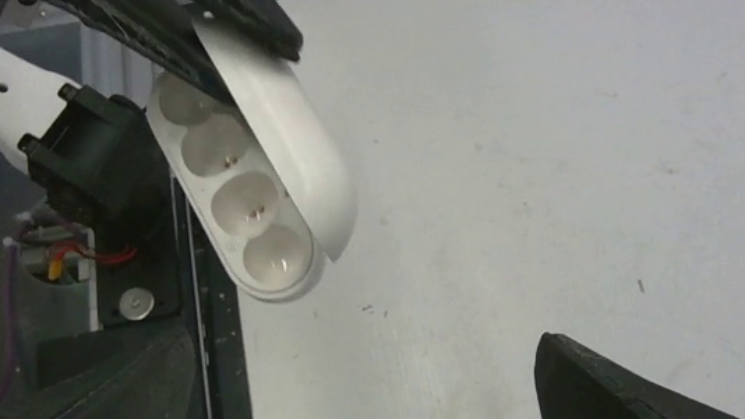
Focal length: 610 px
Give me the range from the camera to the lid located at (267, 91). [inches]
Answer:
Approximately 5.1 inches.
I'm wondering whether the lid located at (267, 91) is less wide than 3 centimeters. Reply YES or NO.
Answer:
YES.
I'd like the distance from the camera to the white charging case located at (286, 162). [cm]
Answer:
Approximately 12.6 centimeters.
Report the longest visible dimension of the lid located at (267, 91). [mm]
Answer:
Approximately 52 millimeters.
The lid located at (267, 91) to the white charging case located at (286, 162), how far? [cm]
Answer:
Approximately 1.7 centimeters.
